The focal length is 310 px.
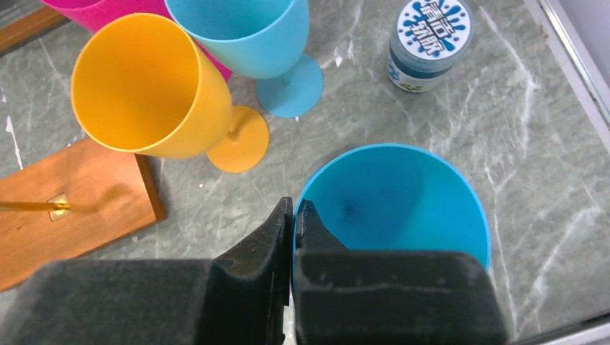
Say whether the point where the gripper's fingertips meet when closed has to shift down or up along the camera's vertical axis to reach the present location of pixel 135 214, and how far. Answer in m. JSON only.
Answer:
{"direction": "down", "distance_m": 0.027}

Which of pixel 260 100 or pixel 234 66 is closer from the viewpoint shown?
pixel 234 66

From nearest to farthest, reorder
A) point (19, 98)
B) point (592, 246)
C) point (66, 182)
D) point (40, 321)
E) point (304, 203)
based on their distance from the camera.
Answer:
point (40, 321) < point (304, 203) < point (592, 246) < point (66, 182) < point (19, 98)

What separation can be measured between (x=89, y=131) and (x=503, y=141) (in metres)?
0.339

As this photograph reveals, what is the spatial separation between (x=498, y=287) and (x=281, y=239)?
0.920 ft

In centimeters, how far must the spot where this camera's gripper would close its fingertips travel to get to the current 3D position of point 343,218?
4.8

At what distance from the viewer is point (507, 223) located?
0.293 metres

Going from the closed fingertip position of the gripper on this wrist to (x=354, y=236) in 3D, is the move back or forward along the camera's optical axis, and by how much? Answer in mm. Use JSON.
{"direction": "forward", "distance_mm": 41}

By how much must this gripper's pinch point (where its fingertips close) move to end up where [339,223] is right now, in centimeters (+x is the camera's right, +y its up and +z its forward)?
(2.3, -1.3, 3.9)

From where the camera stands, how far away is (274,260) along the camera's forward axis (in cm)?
7.9

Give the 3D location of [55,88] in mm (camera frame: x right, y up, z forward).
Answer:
(-315, 102, 382)

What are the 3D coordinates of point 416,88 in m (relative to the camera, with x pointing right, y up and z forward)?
(0.103, 0.081, 0.303)

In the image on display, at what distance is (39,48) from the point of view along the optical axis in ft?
1.284

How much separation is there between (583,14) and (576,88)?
0.077 metres

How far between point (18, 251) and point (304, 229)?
0.407m

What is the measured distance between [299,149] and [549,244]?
255mm

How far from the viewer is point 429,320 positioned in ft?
0.096

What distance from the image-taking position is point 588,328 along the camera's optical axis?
27.6cm

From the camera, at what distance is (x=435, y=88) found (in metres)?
0.316

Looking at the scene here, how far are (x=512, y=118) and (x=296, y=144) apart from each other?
0.215 m

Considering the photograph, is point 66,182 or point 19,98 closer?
point 66,182

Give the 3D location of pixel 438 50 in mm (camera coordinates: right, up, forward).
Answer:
(104, 97, 251)

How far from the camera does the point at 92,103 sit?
19.2 centimetres

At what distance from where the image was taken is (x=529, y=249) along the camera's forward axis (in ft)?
0.947

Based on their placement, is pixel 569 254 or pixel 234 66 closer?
pixel 234 66

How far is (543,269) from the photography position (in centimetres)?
28.5

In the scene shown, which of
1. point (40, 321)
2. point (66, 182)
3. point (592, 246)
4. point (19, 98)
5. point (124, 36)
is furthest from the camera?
point (19, 98)
